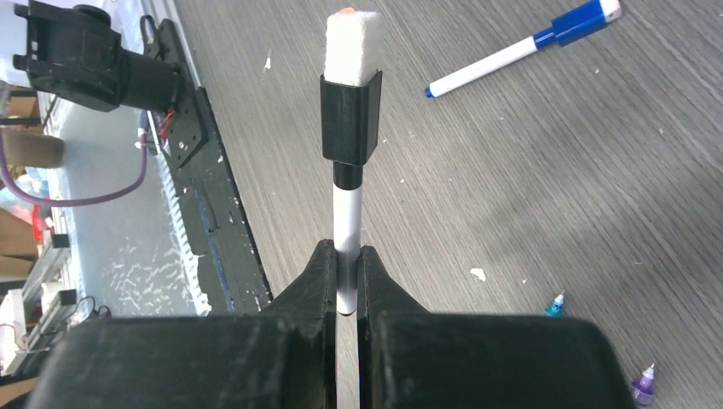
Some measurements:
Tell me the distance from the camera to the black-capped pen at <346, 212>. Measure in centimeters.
11.2 cm
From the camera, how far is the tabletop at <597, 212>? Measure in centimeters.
19.5 cm
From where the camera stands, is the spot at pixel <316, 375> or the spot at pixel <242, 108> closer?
the spot at pixel <316, 375>
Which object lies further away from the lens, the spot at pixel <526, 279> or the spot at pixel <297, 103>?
the spot at pixel <297, 103>
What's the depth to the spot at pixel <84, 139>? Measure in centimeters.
67.6 cm
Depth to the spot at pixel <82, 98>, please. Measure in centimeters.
37.3 cm
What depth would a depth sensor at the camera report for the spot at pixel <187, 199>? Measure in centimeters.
44.1 cm
